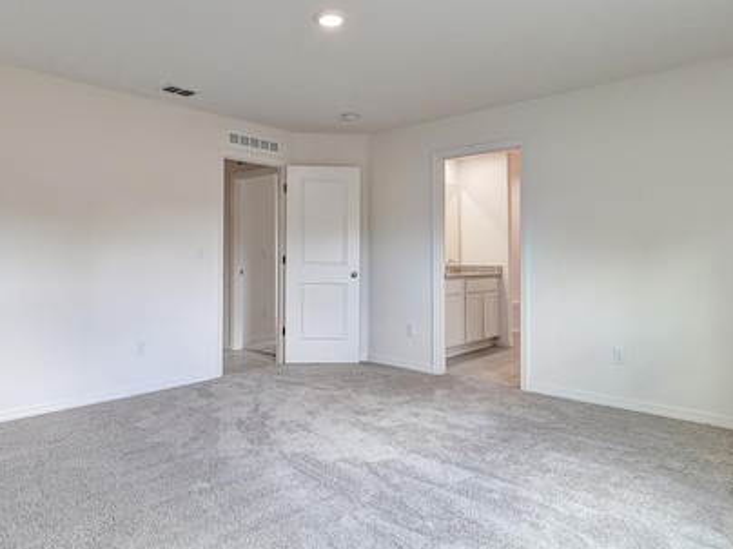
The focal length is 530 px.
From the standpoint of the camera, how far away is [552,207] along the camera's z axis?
437cm

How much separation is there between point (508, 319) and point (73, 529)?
5.58 meters

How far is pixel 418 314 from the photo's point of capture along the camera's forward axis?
5185 millimetres

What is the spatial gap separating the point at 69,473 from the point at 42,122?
7.83 feet

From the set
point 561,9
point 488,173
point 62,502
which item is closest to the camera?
point 62,502

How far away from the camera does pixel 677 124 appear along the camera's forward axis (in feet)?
12.5

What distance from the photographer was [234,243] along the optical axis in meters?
6.19

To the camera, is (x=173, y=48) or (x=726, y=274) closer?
(x=173, y=48)

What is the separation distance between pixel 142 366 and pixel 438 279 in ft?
8.94

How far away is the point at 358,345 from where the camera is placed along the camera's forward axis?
5490mm

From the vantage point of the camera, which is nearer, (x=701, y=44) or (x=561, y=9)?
(x=561, y=9)

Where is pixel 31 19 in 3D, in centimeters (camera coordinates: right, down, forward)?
(-180, -138, 259)

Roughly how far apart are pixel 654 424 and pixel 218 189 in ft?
12.2

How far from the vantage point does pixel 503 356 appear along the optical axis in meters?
6.13

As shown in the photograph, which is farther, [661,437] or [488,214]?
[488,214]

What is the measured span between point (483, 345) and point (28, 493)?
5303 millimetres

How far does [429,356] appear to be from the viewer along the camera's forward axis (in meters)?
5.13

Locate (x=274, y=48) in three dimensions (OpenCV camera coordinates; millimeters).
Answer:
(-567, -1380, 3104)

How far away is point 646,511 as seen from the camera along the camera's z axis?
2.43 m

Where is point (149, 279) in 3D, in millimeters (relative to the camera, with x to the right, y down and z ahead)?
(-1782, 44, 4124)

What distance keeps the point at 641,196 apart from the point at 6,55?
438 centimetres

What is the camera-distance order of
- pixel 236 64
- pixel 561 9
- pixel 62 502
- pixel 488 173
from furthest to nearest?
1. pixel 488 173
2. pixel 236 64
3. pixel 561 9
4. pixel 62 502

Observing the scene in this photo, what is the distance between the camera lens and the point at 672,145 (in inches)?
151
